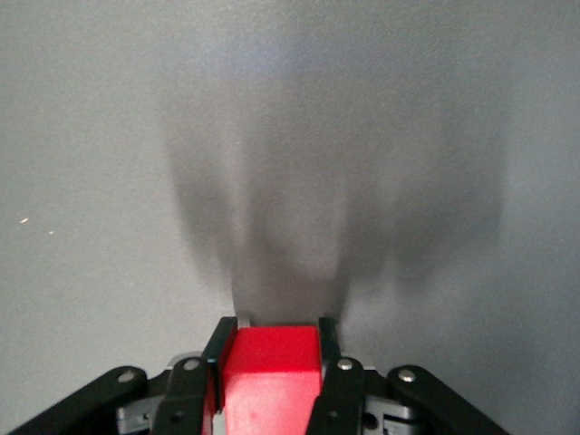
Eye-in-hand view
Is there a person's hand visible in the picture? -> No, there is no hand in view.
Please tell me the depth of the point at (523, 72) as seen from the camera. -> Approx. 13.1 centimeters
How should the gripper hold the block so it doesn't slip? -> Grip opposite sides firmly and evenly.
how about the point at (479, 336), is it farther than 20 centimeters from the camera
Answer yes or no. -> No
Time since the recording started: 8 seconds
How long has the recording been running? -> 8 seconds
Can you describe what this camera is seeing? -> A black gripper with metal screws reaches in from the bottom edge, with a bright red block between its two fingers. Behind it is a plain grey surface with soft, blurry shadows and a couple of tiny pale specks on the left.
